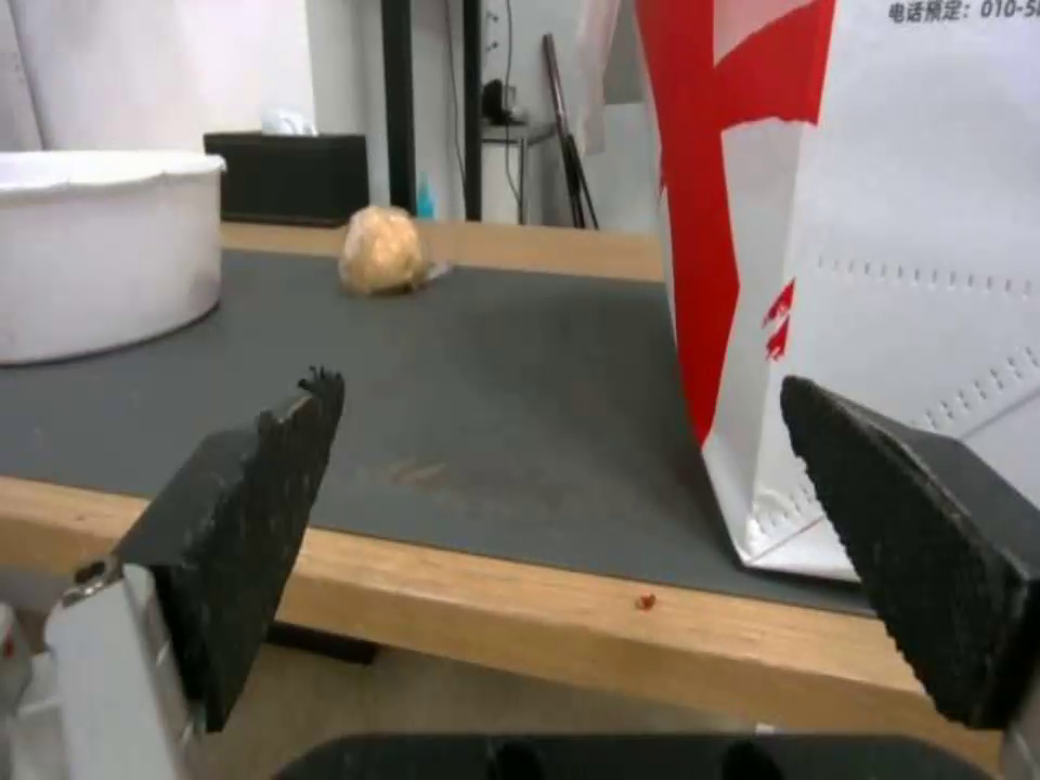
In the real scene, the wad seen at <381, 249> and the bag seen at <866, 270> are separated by 15.8 inches, point to point.
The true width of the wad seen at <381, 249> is 3.2 inches.
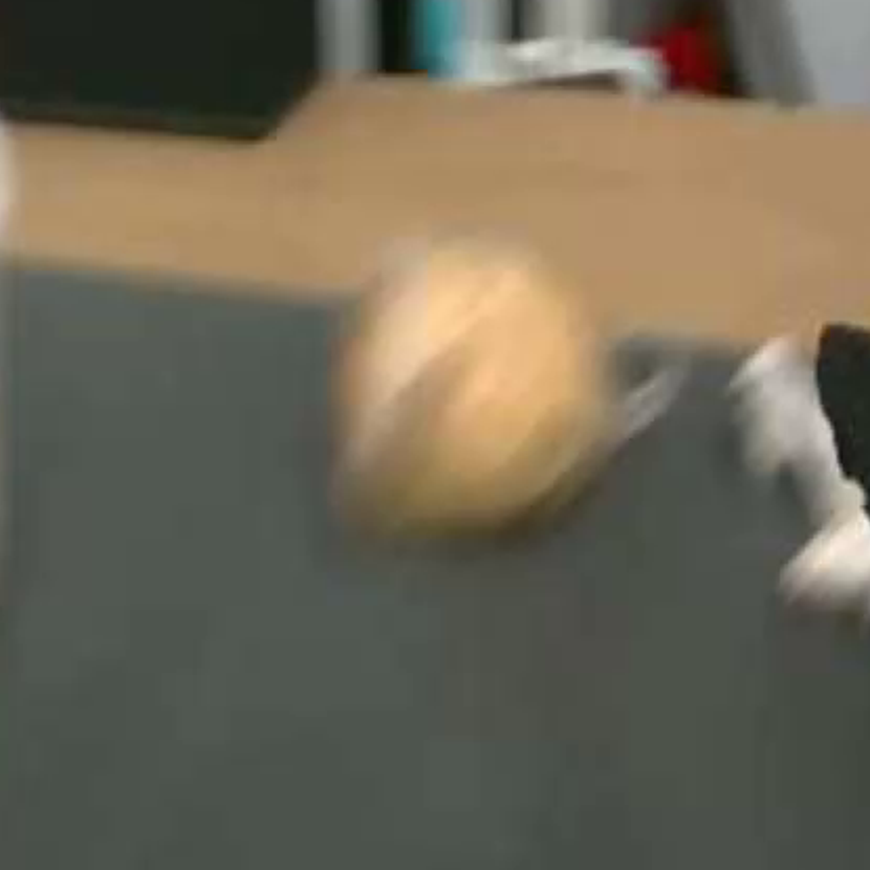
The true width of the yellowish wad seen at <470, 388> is 3.4 inches.
